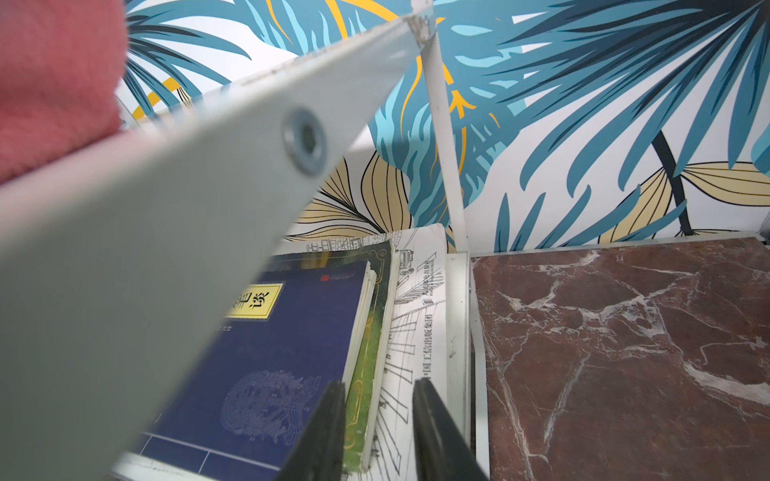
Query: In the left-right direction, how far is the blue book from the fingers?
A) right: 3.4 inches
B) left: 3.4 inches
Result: B) left: 3.4 inches
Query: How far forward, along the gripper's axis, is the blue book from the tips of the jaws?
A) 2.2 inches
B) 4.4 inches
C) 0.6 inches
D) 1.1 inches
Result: D) 1.1 inches
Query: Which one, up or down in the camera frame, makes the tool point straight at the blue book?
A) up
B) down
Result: B) down
